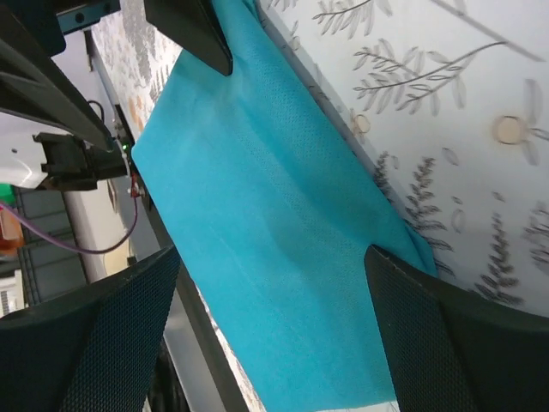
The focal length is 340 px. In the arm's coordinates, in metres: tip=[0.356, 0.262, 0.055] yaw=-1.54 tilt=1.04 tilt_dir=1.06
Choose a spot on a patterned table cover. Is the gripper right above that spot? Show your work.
Patterned table cover: at (430, 85)
Spot straight below the gripper: (321, 235)
Gap right in the image ≈ 0.038 m
Gap up in the image ≈ 0.070 m
Image right, in the arm's axes = (cos(yaw), sin(yaw)) = (cos(-1.54), sin(-1.54)) = (0.031, -1.000)
Image up, in the arm's axes = (-sin(yaw), cos(yaw)) = (1.000, 0.031)
Move = gap right * image right + gap up * image up = 0.038 * (0.031, -1.000) + 0.070 * (1.000, 0.031) = (0.071, -0.036) m
Goal = tip + move = (0.356, 0.262) + (0.071, -0.036) = (0.427, 0.226) m
Distance to move = sqrt(0.071^2 + (-0.036)^2) = 0.080 m
Lined up (within 0.02 m)? 0.080 >= 0.02, so no
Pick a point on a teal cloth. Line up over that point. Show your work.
Teal cloth: at (273, 214)
Spot straight below the gripper: (321, 235)
Gap right in the image ≈ -0.036 m
Gap up in the image ≈ -0.001 m
Image right, in the arm's axes = (cos(yaw), sin(yaw)) = (cos(-1.54), sin(-1.54)) = (0.031, -1.000)
Image up, in the arm's axes = (-sin(yaw), cos(yaw)) = (1.000, 0.031)
Move = gap right * image right + gap up * image up = -0.036 * (0.031, -1.000) + (-0.001) * (1.000, 0.031) = (-0.002, 0.036) m
Goal = tip + move = (0.356, 0.262) + (-0.002, 0.036) = (0.354, 0.298) m
Distance to move = sqrt((-0.002)^2 + 0.036^2) = 0.036 m
Lined up before the move (within 0.02 m)? 0.036 >= 0.02, so no
